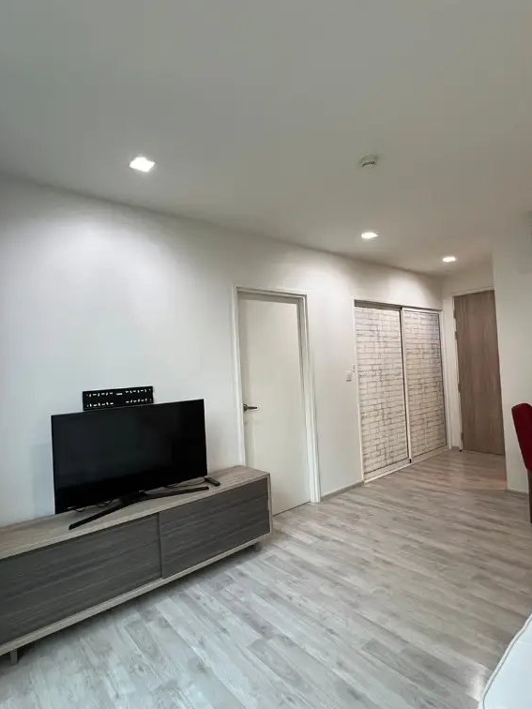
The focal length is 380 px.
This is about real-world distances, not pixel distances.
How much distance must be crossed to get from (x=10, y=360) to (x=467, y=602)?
9.80 feet

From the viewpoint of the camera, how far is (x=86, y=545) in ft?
6.86

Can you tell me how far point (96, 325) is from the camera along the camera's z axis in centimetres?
258

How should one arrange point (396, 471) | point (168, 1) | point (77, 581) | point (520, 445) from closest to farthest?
point (168, 1)
point (77, 581)
point (520, 445)
point (396, 471)

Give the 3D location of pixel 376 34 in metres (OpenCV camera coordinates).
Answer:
(0.42, -1.22, 1.45)

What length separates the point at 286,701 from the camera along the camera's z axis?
1.56 metres

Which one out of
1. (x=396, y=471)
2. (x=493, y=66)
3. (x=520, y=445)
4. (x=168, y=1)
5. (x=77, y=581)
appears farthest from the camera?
(x=396, y=471)

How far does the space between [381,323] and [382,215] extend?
1.96m

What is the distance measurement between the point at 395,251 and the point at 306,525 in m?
3.09

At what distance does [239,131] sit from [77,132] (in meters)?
0.82

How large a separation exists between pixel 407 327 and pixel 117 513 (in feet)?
14.3

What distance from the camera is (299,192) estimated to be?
2.72m

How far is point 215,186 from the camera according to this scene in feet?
8.44

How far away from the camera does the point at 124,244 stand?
9.00 ft

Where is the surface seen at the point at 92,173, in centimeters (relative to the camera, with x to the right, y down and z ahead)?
(-106, -110, 234)

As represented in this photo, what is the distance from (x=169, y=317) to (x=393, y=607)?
2.41m

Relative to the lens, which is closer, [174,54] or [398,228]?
[174,54]

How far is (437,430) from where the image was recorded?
5623 mm

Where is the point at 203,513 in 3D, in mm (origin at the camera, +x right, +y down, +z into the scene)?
(-424, 1079, 2550)

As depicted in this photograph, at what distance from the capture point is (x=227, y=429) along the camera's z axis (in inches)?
126

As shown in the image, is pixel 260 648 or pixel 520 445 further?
pixel 520 445

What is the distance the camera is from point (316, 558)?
2.72 metres
